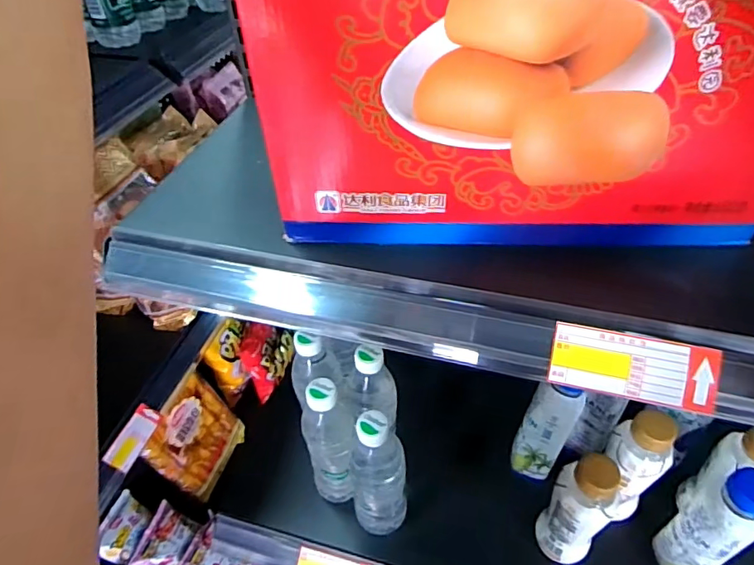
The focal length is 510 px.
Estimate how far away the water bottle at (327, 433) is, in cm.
59.1
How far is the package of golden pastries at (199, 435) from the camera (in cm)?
120.8
